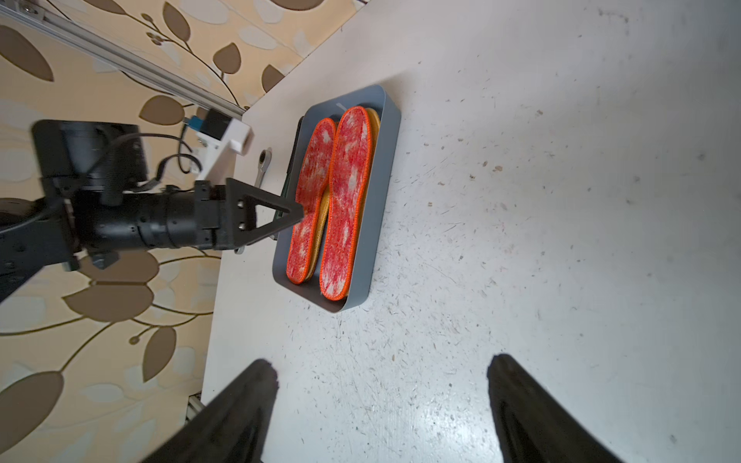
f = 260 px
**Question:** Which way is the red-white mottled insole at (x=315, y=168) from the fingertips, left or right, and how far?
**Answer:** Just about 96 millimetres to the left.

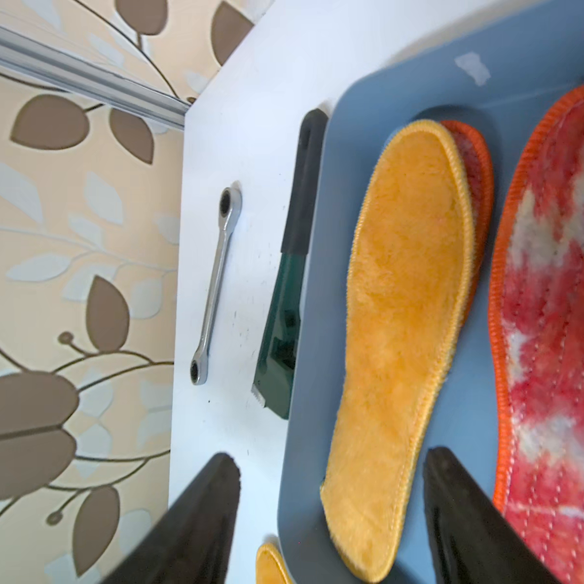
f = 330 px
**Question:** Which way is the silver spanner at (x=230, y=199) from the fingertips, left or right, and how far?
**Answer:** Just about 101 millimetres to the left.

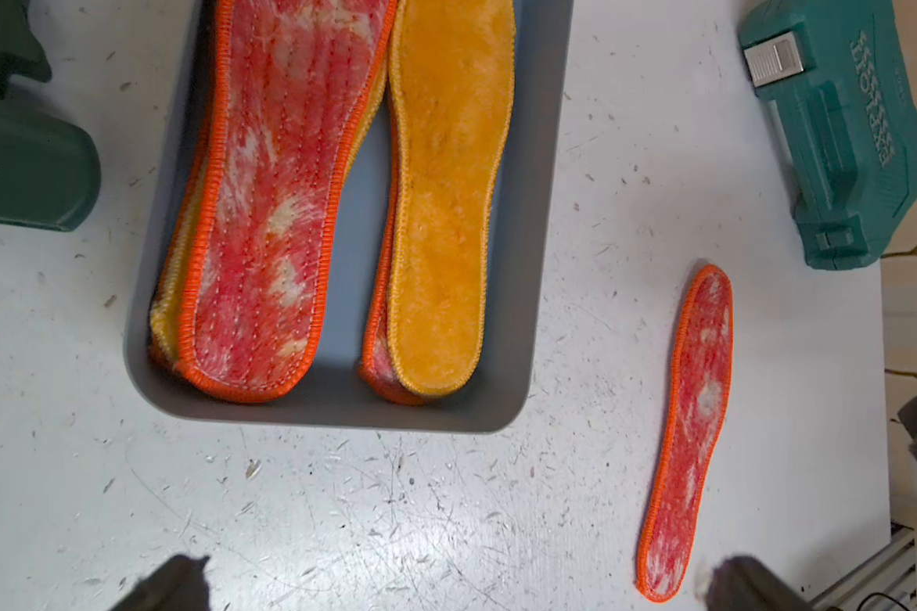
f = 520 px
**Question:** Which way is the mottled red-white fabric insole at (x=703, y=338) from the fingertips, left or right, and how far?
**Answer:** Just about 191 millimetres to the right.

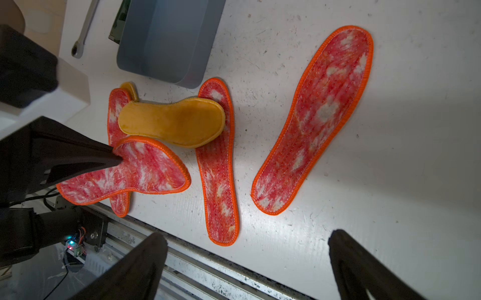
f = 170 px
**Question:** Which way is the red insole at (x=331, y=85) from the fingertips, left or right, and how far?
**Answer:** Just about 105 millimetres to the right.

